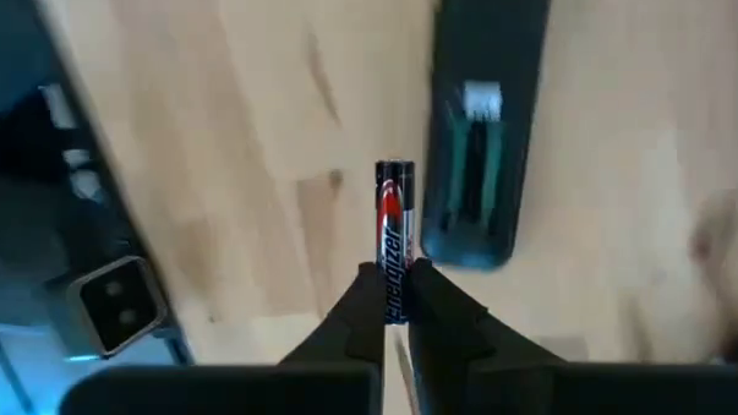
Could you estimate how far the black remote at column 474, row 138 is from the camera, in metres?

Maybe 0.159 m.

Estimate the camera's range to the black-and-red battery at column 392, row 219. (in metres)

It's 0.099 m away.

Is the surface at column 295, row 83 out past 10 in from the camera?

no

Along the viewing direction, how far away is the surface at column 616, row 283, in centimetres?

17.2 cm from the camera.

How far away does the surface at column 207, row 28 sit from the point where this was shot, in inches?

The camera is 7.3 in from the surface at column 207, row 28.

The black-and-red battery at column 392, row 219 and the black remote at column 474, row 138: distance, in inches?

Around 3.0 in, point to point.

